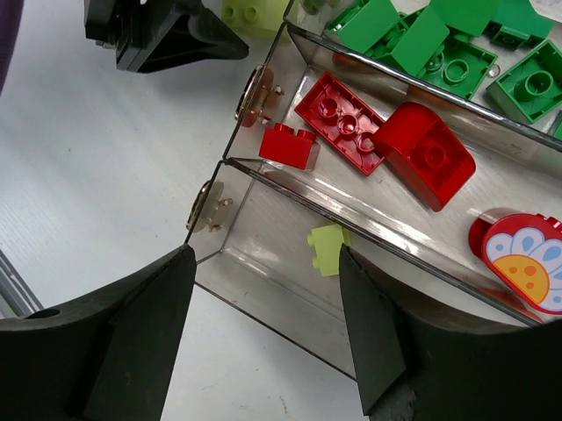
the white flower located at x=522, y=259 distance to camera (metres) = 0.188
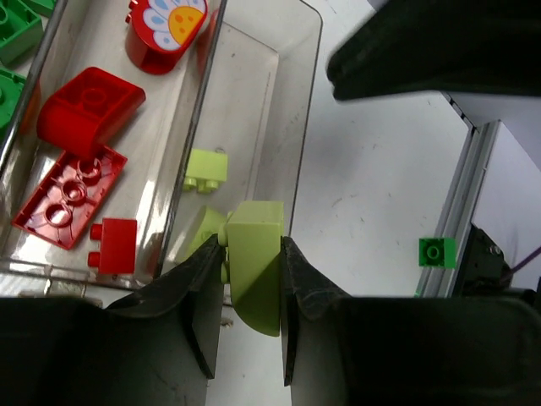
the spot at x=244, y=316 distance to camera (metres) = 0.130
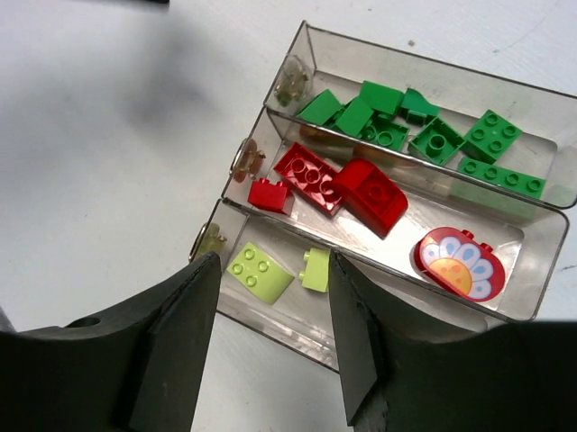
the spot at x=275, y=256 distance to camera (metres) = 0.320
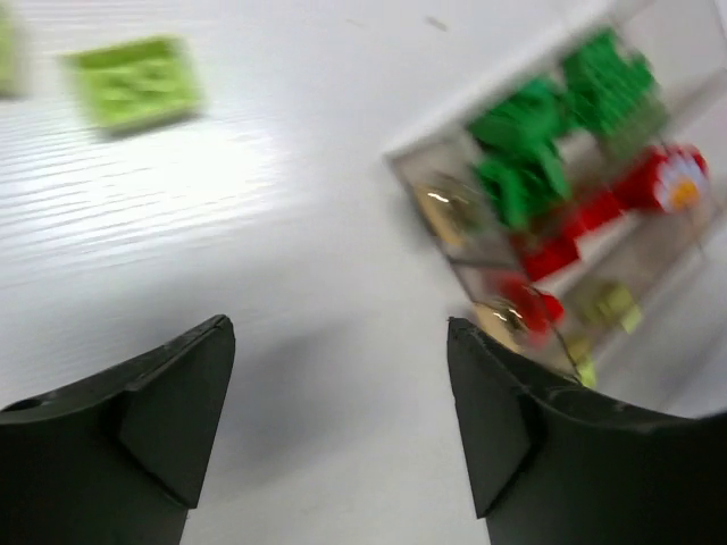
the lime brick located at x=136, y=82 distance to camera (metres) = 0.198
